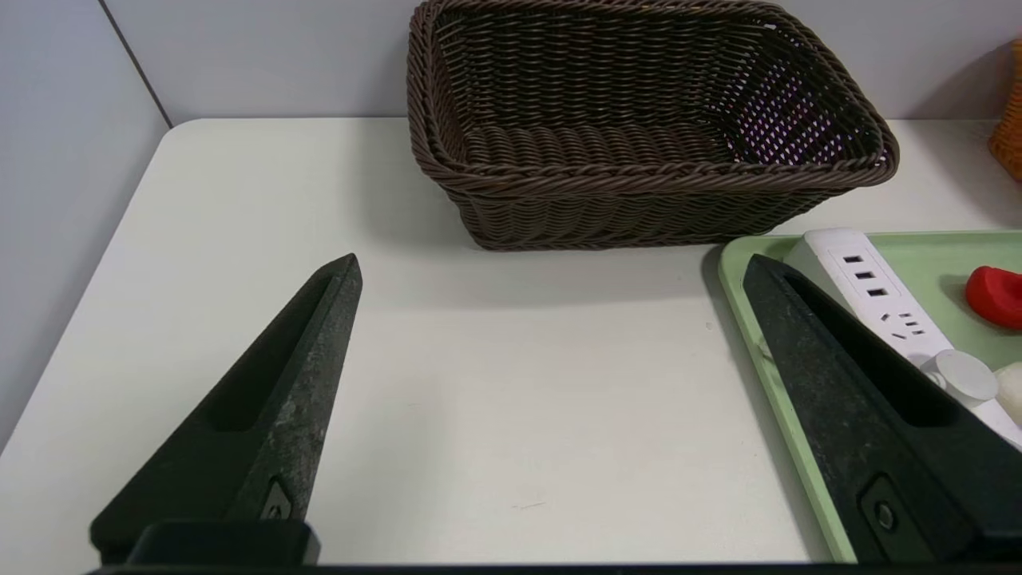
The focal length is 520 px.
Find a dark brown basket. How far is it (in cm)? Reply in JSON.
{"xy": [629, 122], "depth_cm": 45.6}
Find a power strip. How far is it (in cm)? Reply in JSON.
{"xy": [835, 256], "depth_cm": 34.3}
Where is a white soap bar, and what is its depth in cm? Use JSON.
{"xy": [1009, 374], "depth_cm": 30.5}
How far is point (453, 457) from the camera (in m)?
0.283
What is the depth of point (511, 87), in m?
0.426
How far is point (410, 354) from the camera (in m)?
0.319
